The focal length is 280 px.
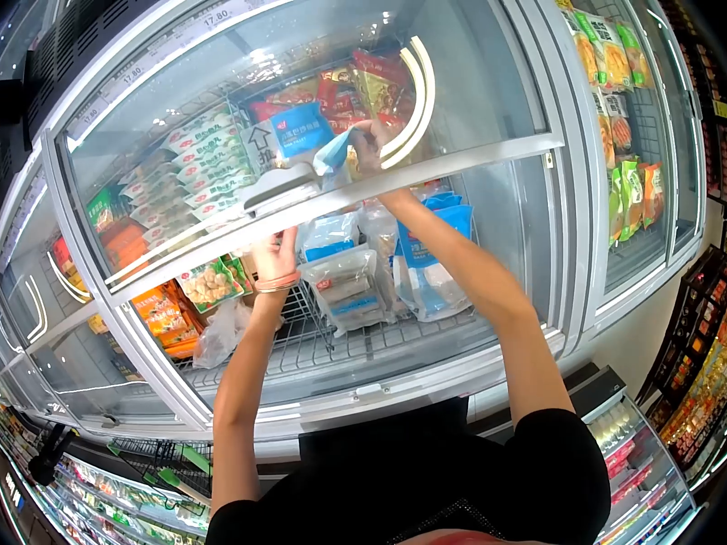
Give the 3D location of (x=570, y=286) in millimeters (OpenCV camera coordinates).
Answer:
(328, 22, 351)

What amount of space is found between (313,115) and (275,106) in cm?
11.0

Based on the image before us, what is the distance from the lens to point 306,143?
1.874 ft

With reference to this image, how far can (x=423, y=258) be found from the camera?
19.60 inches

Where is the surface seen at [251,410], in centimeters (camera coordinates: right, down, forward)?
(-15.6, 19.5, 33.6)

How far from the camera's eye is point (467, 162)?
10.39 inches

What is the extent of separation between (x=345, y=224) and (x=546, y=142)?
48.8 cm

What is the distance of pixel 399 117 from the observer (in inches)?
21.91

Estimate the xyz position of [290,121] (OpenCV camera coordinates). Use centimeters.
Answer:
(-16.1, -34.2, 55.0)

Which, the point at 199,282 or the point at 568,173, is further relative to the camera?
the point at 199,282

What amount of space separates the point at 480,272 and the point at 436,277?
240mm

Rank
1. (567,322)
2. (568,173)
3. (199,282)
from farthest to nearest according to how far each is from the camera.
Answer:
1. (199,282)
2. (567,322)
3. (568,173)

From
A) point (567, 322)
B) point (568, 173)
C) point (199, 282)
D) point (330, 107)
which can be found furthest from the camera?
point (199, 282)

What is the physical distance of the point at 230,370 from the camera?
33.1cm

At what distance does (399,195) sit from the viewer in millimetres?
346

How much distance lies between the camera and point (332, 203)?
279mm

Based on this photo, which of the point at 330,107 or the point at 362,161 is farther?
the point at 330,107

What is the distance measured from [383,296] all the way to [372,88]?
0.491 m

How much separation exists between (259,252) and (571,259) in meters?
0.454

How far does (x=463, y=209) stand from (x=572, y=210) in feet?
0.655

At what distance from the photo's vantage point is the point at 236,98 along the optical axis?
50.4 centimetres

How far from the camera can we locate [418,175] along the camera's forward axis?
266mm
